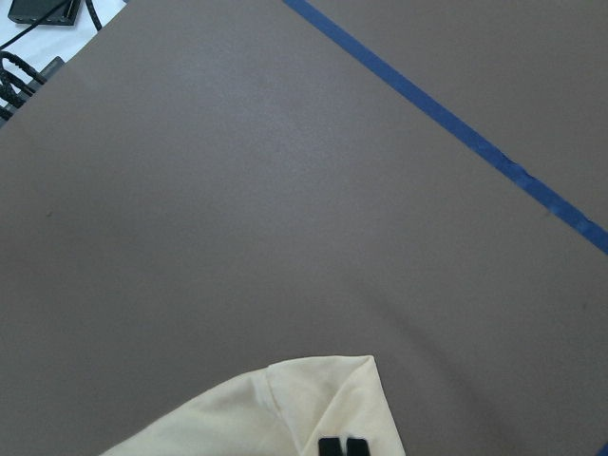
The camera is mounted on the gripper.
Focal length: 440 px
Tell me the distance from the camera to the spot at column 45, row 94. 31.3 centimetres
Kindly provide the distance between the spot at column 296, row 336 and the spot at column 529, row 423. 12.7 centimetres
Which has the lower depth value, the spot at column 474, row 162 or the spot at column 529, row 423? the spot at column 529, row 423
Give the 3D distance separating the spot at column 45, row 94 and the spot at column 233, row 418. 25.8 centimetres
